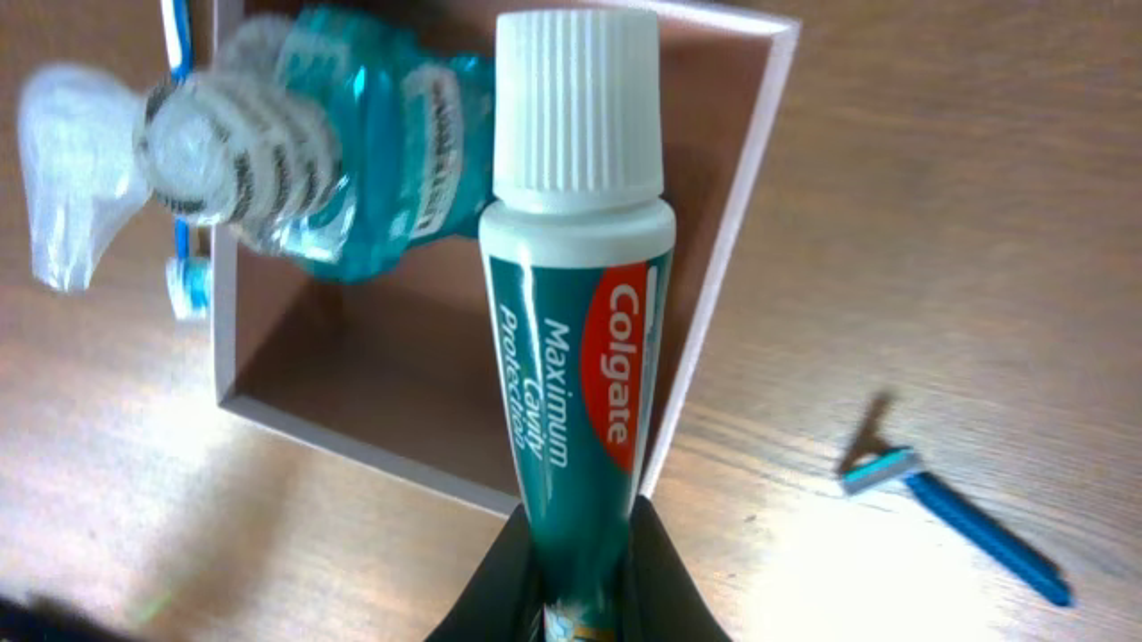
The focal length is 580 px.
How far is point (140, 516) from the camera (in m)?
0.43
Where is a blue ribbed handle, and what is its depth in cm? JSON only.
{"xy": [966, 518], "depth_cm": 27.3}
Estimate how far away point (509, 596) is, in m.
0.06
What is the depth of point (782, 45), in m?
0.17
